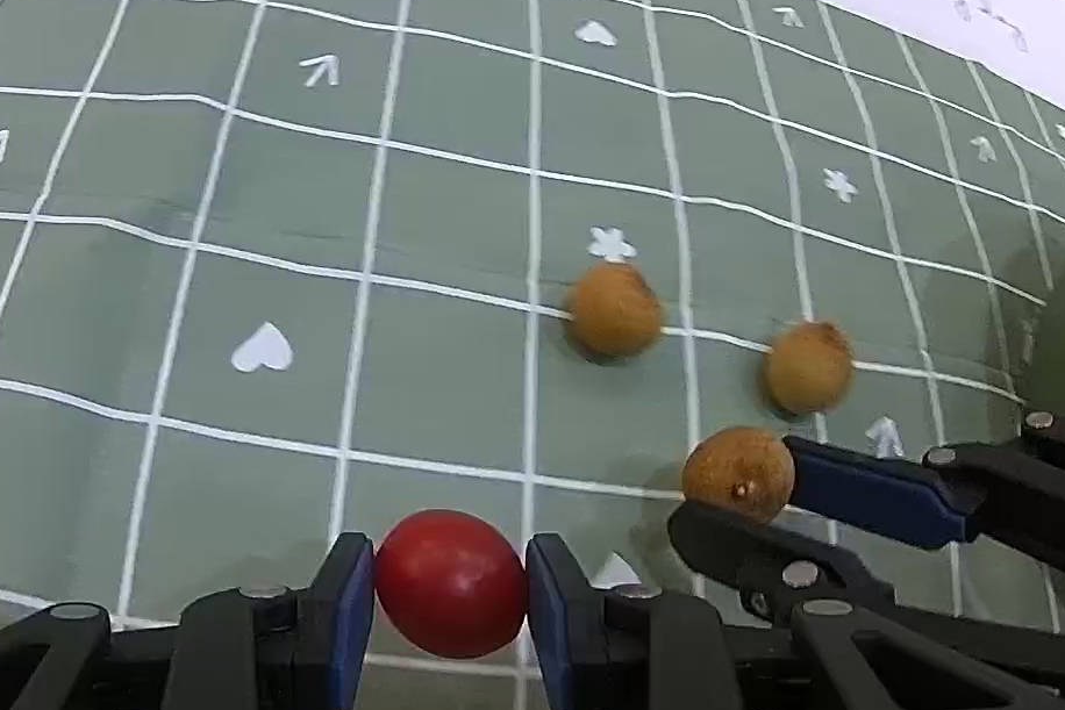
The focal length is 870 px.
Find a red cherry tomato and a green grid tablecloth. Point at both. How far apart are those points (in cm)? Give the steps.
Red cherry tomato: at (452, 582), depth ≈ 13.7 cm
Green grid tablecloth: at (47, 269), depth ≈ 21.1 cm
Difference in the image plane ≈ 12.4 cm
Depth difference = 21.1 - 13.7 = 7.4 cm
Distance = √(difference in the image plane² + depth difference²) = √(12.4² + 7.4²) = 14.4 cm
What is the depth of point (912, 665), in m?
0.081
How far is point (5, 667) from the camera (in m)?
0.082
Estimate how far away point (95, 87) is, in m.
0.241
